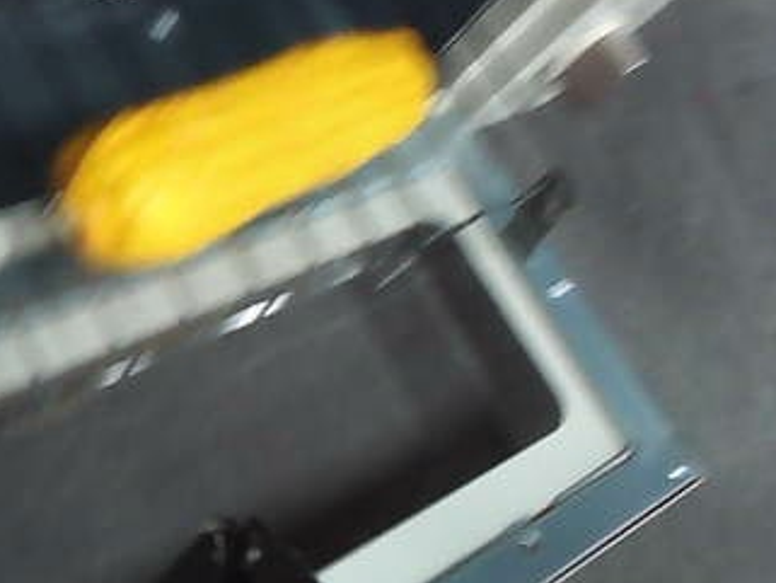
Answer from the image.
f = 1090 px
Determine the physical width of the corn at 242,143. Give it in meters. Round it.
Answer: 0.04 meters
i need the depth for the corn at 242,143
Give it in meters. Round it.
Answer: 0.28 meters
